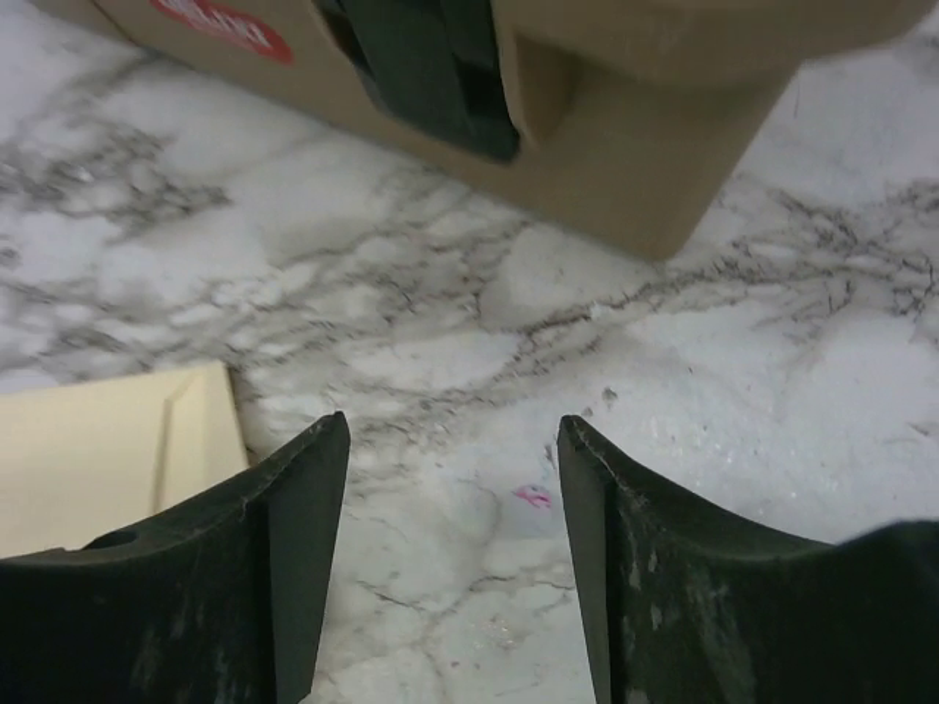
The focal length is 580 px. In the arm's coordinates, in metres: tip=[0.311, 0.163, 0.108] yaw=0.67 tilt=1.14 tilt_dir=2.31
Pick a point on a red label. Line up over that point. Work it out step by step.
Red label: pixel (223, 22)
Where the gripper would land: (497, 463)
Offset right in the image ≈ -0.097 m
Offset up in the image ≈ 0.170 m
Image right, in the arm's axes = (cos(yaw), sin(yaw)) = (cos(0.67), sin(0.67)) = (0.784, 0.621)
Image up, in the arm's axes = (-sin(yaw), cos(yaw)) = (-0.621, 0.784)
Move = offset right * image right + offset up * image up = -0.097 * (0.784, 0.621) + 0.170 * (-0.621, 0.784) = (-0.182, 0.073) m
Target = tip + move = (0.311, 0.163) + (-0.182, 0.073) = (0.129, 0.236) m
Length of the move = sqrt((-0.182)^2 + 0.073^2) = 0.196 m
Lined up before moving (within 0.02 m)? 0.196 >= 0.02, so no
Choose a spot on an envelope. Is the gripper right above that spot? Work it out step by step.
Envelope: pixel (99, 455)
Where the gripper would land: (497, 463)
Offset right in the image ≈ -0.189 m
Offset up in the image ≈ 0.008 m
Image right, in the arm's axes = (cos(yaw), sin(yaw)) = (cos(0.67), sin(0.67)) = (0.784, 0.621)
Image up, in the arm's axes = (-sin(yaw), cos(yaw)) = (-0.621, 0.784)
Move = offset right * image right + offset up * image up = -0.189 * (0.784, 0.621) + 0.008 * (-0.621, 0.784) = (-0.153, -0.111) m
Target = tip + move = (0.311, 0.163) + (-0.153, -0.111) = (0.158, 0.052) m
Length of the move = sqrt((-0.153)^2 + (-0.111)^2) = 0.189 m
Lined up (within 0.02 m)? 0.189 >= 0.02, so no
